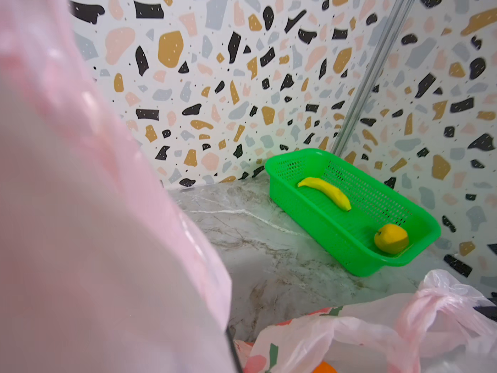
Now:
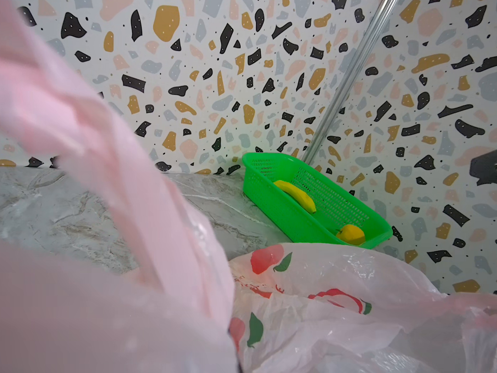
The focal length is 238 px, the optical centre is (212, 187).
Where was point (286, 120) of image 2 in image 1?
[310, 112]
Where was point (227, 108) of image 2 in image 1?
[244, 114]
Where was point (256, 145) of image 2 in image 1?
[280, 143]
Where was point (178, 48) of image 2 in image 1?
[186, 70]
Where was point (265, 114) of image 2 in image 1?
[286, 111]
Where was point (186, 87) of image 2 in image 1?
[199, 105]
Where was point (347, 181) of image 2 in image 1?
[387, 167]
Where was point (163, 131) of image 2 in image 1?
[182, 151]
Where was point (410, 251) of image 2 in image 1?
[466, 243]
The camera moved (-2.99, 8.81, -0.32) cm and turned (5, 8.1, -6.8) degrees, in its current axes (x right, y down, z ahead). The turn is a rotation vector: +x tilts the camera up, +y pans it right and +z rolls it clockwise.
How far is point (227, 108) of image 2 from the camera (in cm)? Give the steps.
In image 1: (244, 114)
Lens distortion: small, but non-square pixels can throw off triangulation
Estimated depth ≈ 67.4 cm
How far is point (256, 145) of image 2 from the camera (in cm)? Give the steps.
In image 1: (280, 143)
Lens distortion: small
Corrected for the turn = (280, 143) rotated by (-5, -8.1, 6.8) degrees = (248, 171)
Shift in y = 171 - 145 = 26 px
Pixels from centre = 171 - 187 = -16 px
Depth = (focal length · move down - pixels from centre · move ahead) / shift = (238 · 8.81 - (-16) · (-0.32)) / 26 = (2096.78 - 5.12) / 26 = 2091.66 / 26 = 80.4 cm
